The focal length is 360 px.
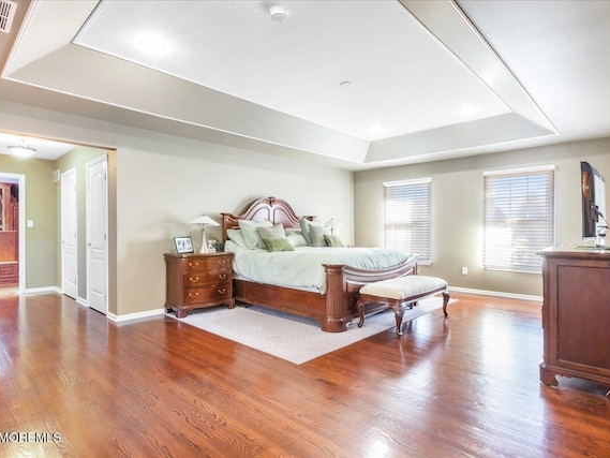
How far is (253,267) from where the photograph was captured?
4.81m

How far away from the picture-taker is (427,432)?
1976 mm

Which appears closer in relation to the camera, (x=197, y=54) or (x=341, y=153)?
(x=197, y=54)

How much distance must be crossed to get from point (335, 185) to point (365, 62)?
410 cm

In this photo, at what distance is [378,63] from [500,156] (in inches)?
141

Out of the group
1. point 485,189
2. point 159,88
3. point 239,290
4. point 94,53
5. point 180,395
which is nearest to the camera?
point 180,395

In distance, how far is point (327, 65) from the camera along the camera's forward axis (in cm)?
346

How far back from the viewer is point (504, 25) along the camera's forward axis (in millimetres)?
2374

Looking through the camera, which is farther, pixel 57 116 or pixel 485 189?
pixel 485 189

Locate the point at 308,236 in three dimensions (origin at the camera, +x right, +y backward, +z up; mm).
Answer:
(50, -5932, -124)

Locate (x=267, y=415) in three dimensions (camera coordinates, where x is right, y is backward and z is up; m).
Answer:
(-0.23, -2.14, -1.12)

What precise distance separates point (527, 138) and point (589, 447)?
4.36 metres

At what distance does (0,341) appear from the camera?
11.5 ft

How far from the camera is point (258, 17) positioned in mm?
2649

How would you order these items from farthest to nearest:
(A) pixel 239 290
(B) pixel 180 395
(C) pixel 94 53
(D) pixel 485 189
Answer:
(D) pixel 485 189
(A) pixel 239 290
(C) pixel 94 53
(B) pixel 180 395

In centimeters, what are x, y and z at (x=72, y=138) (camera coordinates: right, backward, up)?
(-260, -395, 101)

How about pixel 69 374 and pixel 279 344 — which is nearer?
pixel 69 374

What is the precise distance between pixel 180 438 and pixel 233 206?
398 cm

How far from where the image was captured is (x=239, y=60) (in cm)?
331

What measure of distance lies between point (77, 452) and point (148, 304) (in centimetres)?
299

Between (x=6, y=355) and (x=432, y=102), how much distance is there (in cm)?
520

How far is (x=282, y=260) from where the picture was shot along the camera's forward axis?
4456 millimetres

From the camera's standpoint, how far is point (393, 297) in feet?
12.3
